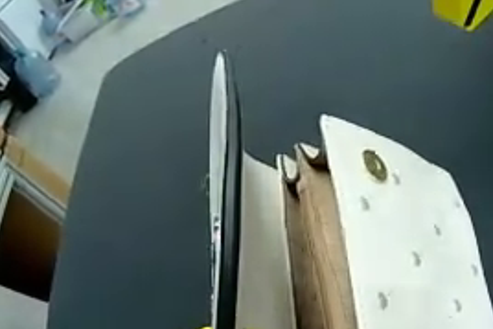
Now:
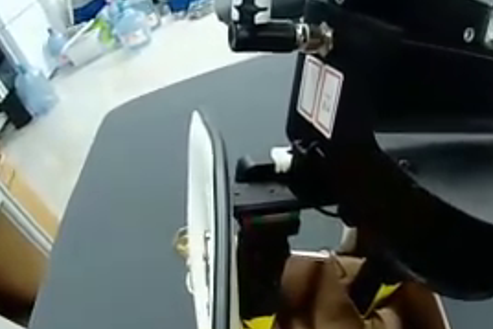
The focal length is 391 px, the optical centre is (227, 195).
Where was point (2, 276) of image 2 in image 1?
[26, 255]
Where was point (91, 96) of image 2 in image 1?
[92, 67]
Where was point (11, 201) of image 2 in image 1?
[24, 178]
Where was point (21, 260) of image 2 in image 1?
[40, 234]
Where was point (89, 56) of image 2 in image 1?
[85, 30]
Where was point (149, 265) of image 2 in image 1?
[168, 212]
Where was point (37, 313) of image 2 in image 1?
[60, 280]
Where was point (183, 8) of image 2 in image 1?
out of view
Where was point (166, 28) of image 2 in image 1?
out of view
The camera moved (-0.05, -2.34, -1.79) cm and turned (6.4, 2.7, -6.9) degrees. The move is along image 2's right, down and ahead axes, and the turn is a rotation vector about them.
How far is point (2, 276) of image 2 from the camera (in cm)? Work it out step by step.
Same point in image 1: (26, 255)
Lens distortion: too large to triangulate
Depth ≈ 105.4 cm
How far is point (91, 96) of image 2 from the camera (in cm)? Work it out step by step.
Same point in image 1: (92, 67)
Lens distortion: too large to triangulate
Depth ≈ 307.8 cm
